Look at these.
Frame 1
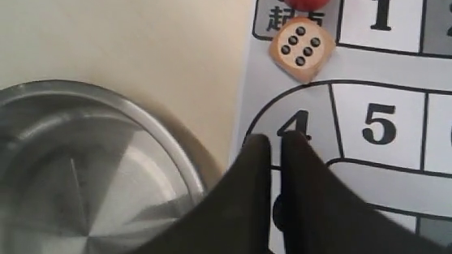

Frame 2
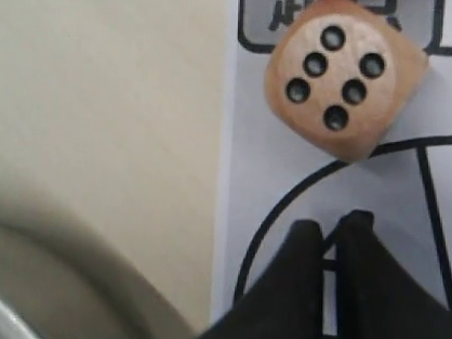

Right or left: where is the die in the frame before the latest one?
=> Right.
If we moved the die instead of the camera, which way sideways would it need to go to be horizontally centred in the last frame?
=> Left.
